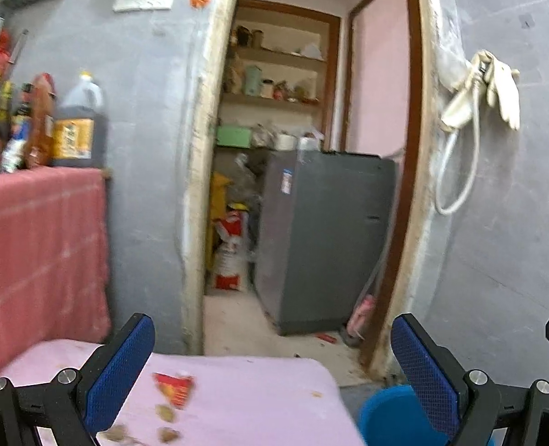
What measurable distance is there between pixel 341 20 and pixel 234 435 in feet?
8.014

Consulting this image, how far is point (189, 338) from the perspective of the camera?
76.5cm

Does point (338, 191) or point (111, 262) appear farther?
point (338, 191)

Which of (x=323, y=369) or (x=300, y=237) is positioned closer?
(x=323, y=369)

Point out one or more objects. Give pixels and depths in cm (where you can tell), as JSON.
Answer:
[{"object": "doorway", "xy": [231, 320], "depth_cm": 134.6}, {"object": "red wrapper", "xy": [175, 389], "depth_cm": 26.3}, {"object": "pink cloth", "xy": [250, 431], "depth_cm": 23.7}, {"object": "grey appliance", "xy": [323, 243], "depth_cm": 118.3}, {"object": "grey wall", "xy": [543, 225]}]

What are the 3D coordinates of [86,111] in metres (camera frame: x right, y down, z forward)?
(-0.440, -0.268, 0.517)

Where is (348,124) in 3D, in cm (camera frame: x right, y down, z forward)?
(50.2, -67.6, 179.3)

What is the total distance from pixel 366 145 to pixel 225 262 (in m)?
1.083

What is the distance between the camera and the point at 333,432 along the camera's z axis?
24.2 cm

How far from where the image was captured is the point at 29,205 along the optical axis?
28.1cm

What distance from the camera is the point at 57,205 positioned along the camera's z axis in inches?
14.32

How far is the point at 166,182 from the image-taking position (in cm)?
66.2

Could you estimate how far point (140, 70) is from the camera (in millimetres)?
581

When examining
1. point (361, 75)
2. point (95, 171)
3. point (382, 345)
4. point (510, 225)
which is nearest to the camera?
point (95, 171)

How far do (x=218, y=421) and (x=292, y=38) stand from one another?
232.3 centimetres

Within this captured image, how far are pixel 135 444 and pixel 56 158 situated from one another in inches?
24.44

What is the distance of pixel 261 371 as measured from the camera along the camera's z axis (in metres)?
0.345

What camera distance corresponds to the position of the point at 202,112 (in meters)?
0.650
